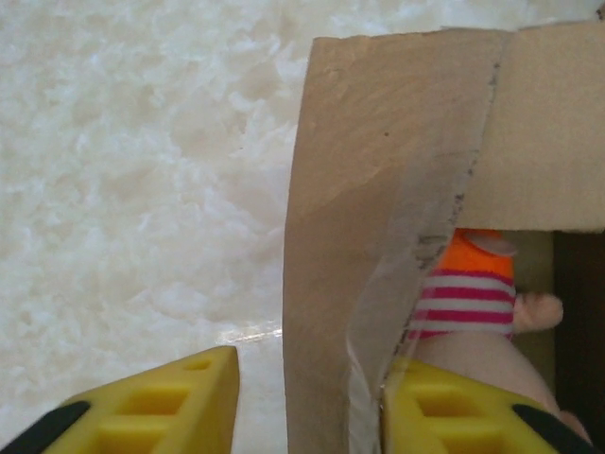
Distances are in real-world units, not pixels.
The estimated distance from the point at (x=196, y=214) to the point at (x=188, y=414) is 0.27 m.
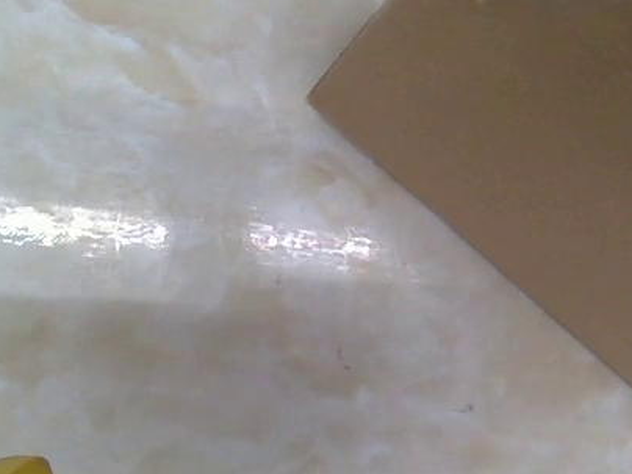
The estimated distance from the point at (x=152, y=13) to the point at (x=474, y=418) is 0.19 m.
